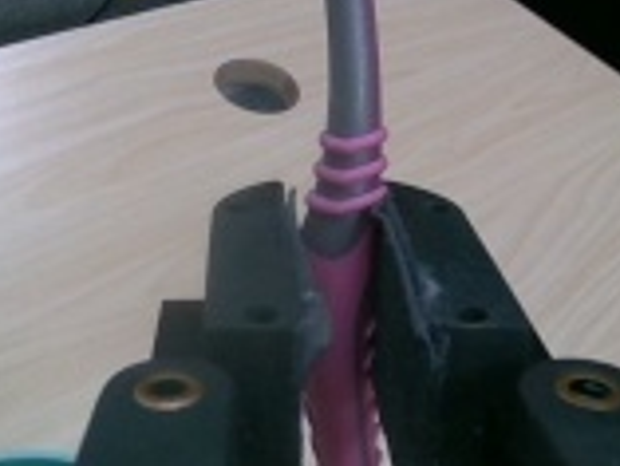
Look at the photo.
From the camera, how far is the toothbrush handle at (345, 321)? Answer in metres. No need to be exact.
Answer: 0.10
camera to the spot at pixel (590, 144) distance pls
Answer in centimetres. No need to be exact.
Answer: 53
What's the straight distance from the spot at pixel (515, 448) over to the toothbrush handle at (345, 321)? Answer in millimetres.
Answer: 31
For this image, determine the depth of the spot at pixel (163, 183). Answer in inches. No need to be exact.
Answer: 16
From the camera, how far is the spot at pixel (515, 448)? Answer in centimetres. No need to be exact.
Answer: 8
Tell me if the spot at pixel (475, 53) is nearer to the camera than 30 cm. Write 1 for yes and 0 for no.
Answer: 0
